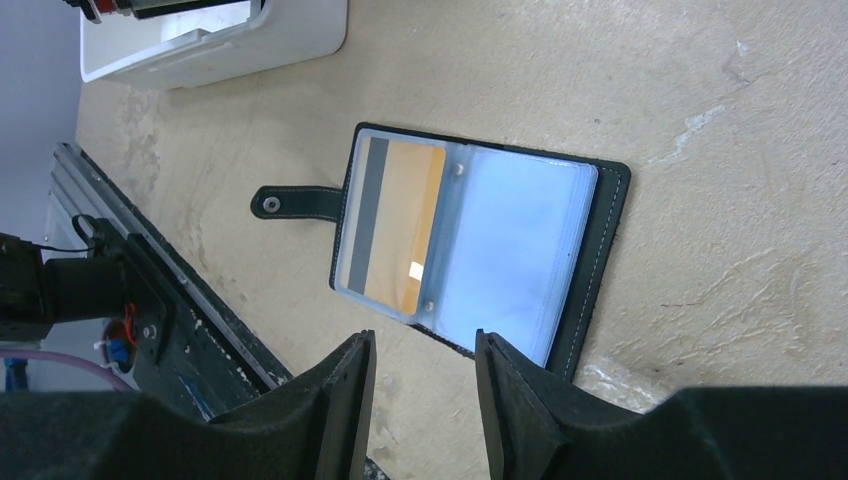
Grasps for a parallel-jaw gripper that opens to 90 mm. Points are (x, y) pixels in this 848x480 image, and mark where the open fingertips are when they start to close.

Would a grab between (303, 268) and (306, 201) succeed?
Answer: No

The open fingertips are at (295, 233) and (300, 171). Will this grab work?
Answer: Yes

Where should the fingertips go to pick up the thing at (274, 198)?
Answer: [[304, 235], [307, 168]]

